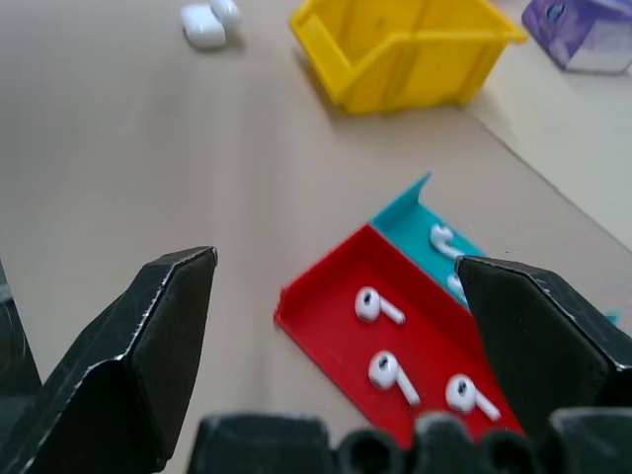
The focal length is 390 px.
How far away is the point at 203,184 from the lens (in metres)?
0.269

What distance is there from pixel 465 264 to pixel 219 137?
240 millimetres

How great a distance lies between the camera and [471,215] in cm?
30.1

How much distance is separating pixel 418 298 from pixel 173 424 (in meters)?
0.188

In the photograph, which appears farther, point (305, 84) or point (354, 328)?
point (305, 84)

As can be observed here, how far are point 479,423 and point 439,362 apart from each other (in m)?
0.035

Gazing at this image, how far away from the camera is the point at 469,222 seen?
296mm

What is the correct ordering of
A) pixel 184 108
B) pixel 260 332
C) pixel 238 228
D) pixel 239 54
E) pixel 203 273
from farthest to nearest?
1. pixel 239 54
2. pixel 184 108
3. pixel 238 228
4. pixel 260 332
5. pixel 203 273

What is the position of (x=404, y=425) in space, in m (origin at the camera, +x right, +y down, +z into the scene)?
(0.048, 0.098, 0.198)

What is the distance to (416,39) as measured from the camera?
293 millimetres

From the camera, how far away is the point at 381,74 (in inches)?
12.28

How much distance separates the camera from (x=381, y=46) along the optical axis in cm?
29.0

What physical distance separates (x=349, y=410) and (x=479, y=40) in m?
0.299

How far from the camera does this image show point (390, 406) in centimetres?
20.2

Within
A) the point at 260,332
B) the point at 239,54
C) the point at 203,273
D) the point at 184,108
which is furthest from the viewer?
the point at 239,54

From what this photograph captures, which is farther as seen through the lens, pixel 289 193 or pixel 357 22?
pixel 357 22

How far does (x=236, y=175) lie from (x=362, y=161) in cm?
10.1

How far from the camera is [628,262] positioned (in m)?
0.302

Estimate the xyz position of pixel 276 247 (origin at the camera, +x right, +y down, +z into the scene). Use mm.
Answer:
(-22, 8, 250)

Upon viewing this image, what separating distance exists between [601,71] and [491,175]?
12.21 inches

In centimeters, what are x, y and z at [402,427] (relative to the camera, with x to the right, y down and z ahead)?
(4.7, 9.8, 19.7)

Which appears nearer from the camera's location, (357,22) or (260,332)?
(260,332)

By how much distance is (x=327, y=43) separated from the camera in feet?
1.080
